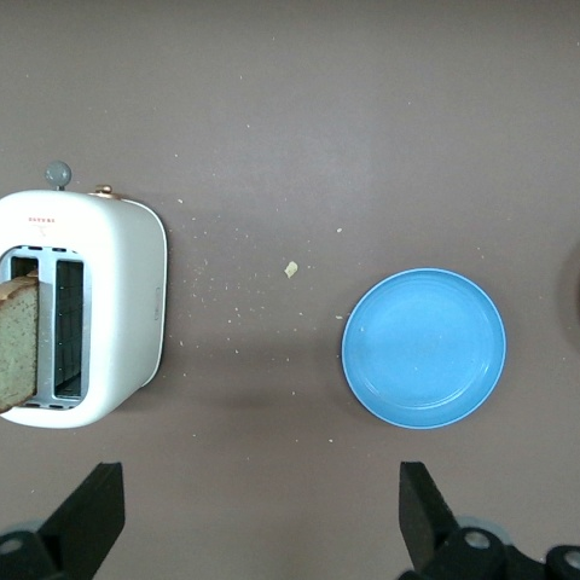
### Which way does the blue plate near (424,338) need to move, left or right, to be horizontally centred in the photo?
left

### Does the blue plate near (424,338) measure under 300 mm across?
yes

### I need the image direction: is the toaster near (97,247) up or down from the blue plate near (424,338) in this shot?
up

### Locate the blue plate near (424,338) first; is the toaster near (97,247) on its left or right side in the image?
left

